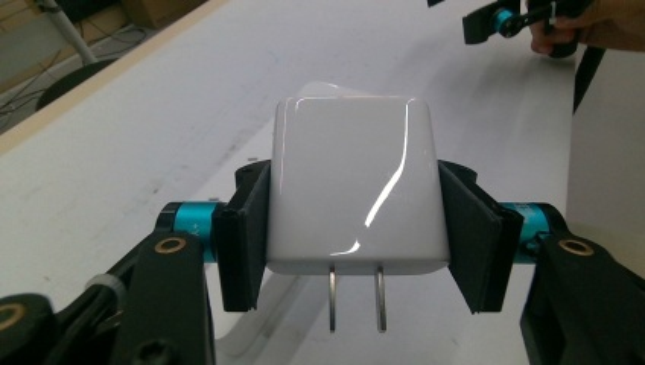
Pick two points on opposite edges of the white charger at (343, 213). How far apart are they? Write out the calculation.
Actual size ≈ 4.2 cm
Edge pixels: (270, 213), (443, 213)
Size in the image = 443 − 270 = 173 px
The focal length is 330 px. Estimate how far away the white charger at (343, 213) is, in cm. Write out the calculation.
Depth = focal length × actual size / size in the image = 330 × 4.2 / 173 = 8.0 cm
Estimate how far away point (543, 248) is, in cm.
6.1
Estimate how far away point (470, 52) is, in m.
0.36
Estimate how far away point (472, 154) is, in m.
0.26
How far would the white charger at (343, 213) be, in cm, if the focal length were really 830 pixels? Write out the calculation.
Depth = focal length × actual size / size in the image = 830 × 4.2 / 173 = 20.2 cm
